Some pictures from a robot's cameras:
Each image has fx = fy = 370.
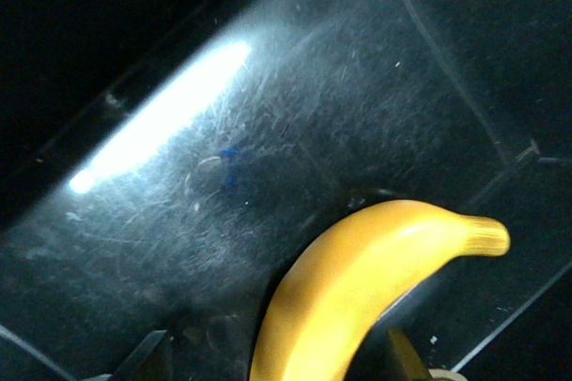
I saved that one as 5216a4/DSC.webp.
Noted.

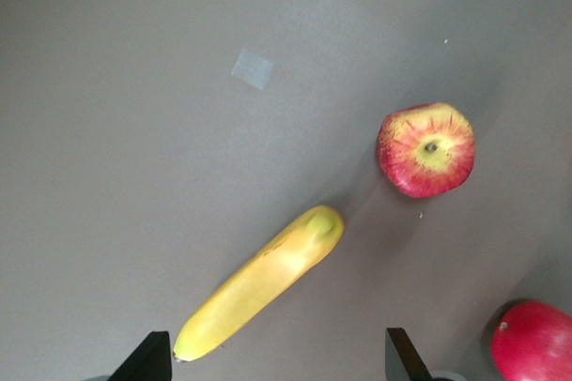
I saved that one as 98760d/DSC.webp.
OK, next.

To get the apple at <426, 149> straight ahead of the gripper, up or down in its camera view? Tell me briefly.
Up, in its own frame.
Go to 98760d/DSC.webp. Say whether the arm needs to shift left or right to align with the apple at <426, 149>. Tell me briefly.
From what I can see, right.
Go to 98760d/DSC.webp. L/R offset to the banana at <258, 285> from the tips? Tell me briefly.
2.5 centimetres to the left to line up with the banana at <258, 285>.
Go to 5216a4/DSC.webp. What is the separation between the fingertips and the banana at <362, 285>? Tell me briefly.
5.1 centimetres away.
